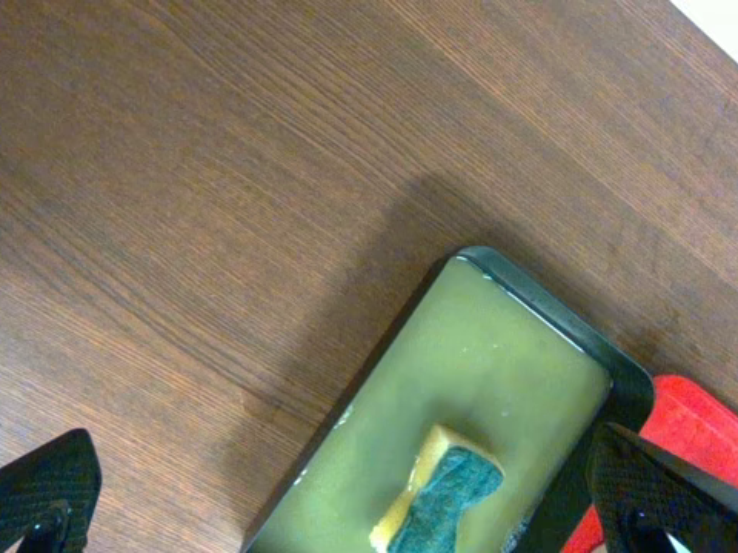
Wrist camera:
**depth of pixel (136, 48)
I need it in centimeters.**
29.9 centimeters

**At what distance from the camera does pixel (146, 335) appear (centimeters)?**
30.9 centimeters

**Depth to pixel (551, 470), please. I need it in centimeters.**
37.8 centimeters

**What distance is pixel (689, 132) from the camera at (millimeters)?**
395 millimeters

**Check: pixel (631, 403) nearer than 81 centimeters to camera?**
Yes

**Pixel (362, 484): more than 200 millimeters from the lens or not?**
Yes

